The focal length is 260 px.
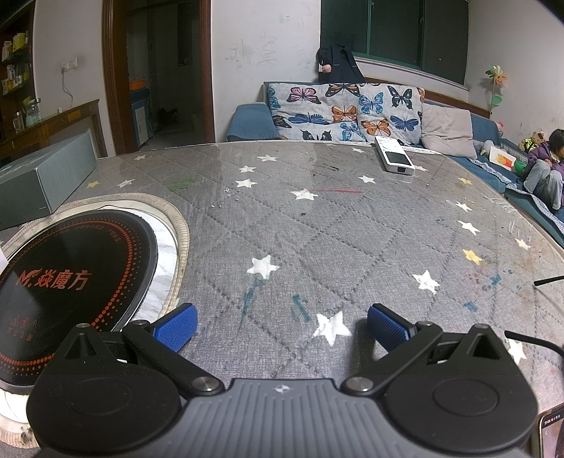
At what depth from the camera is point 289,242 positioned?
217 mm

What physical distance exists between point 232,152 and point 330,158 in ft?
0.519

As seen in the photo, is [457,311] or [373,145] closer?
[457,311]

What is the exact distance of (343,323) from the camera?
0.154m

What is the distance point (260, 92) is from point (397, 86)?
1.019 metres

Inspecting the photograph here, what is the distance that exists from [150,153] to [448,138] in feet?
6.976

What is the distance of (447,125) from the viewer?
1.664m

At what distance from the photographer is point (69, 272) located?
184 mm

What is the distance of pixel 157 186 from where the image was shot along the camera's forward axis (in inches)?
11.98

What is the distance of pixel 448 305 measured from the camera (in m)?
0.160

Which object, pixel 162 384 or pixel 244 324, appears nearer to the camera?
pixel 162 384

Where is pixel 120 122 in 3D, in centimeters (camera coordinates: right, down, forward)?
(-128.7, -95.6, 164.9)

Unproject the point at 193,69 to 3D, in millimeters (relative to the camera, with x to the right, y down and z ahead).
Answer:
(-1292, -2545, 3098)

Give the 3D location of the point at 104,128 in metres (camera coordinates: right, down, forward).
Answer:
(-1.439, -0.928, 1.633)

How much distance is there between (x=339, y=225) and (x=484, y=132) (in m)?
2.702

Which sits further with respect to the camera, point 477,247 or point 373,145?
point 373,145

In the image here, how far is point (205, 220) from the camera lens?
0.242 metres

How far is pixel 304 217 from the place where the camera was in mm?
249

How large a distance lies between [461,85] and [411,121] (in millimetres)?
1729

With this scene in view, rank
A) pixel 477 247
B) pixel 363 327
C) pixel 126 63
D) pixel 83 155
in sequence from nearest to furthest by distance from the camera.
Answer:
1. pixel 363 327
2. pixel 477 247
3. pixel 83 155
4. pixel 126 63

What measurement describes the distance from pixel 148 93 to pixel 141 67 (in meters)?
0.794

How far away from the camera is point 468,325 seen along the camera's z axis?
0.145m

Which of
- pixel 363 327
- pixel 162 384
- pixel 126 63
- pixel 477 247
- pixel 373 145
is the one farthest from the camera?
pixel 126 63
